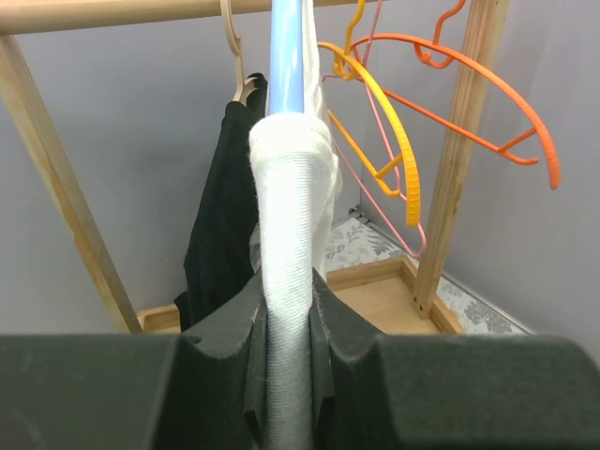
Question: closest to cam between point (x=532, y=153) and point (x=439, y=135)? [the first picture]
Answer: point (x=532, y=153)

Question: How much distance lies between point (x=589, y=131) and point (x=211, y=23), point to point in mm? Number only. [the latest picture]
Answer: 563

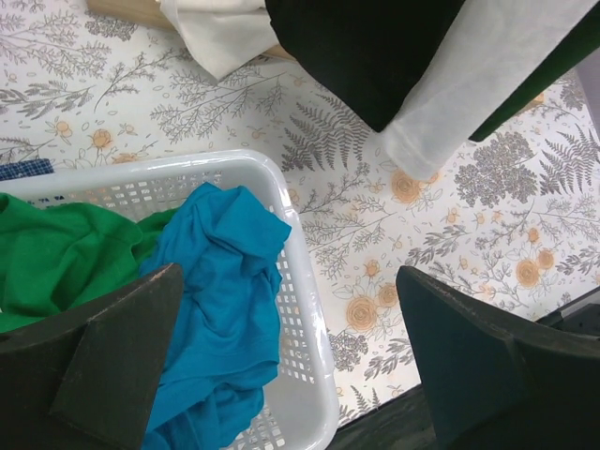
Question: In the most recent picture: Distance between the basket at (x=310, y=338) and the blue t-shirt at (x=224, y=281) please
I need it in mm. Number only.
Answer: 86

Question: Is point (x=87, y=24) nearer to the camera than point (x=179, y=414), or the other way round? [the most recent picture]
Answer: point (x=179, y=414)

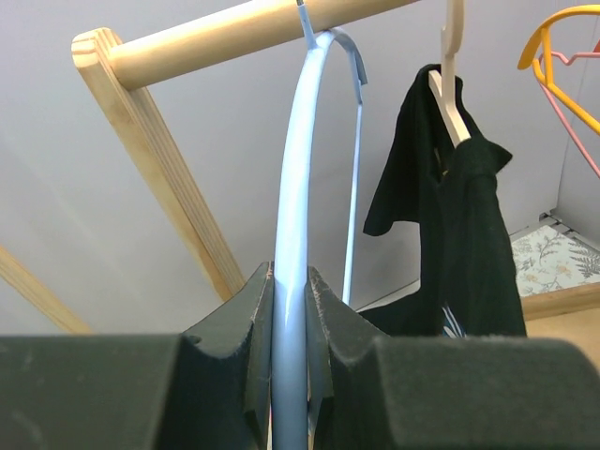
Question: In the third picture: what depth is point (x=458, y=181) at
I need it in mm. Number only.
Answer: 228

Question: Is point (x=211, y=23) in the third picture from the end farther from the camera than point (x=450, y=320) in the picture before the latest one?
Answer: Yes

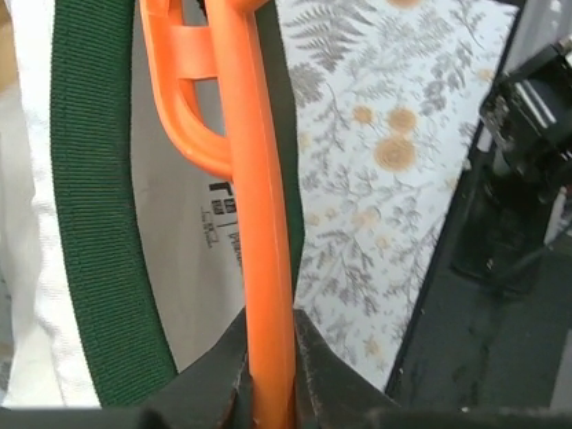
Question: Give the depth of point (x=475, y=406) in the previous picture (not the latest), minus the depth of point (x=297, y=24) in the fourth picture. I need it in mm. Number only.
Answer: -590

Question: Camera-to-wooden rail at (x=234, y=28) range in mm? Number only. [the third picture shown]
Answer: 219

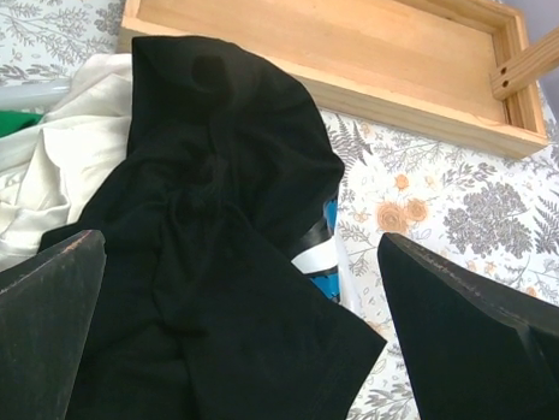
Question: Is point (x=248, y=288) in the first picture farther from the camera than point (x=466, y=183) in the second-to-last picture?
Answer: No

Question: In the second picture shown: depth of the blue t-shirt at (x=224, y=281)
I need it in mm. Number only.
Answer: 299

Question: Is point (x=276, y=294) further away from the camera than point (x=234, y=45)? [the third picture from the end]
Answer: No

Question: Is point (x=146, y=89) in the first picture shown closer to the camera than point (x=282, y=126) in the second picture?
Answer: No

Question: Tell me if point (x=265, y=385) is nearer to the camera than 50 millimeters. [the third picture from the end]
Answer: No

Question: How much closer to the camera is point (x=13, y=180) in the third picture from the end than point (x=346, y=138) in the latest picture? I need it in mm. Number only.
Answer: 158

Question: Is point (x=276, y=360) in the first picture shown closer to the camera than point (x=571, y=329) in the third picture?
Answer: Yes

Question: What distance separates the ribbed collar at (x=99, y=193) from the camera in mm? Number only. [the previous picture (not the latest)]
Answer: 129

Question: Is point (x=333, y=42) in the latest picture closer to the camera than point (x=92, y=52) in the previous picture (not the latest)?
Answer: No

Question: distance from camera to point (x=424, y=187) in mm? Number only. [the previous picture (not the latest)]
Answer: 510

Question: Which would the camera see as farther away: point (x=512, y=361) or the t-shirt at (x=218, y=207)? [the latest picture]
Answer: t-shirt at (x=218, y=207)

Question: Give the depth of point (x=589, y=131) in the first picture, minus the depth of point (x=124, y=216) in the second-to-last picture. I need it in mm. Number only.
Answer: 393

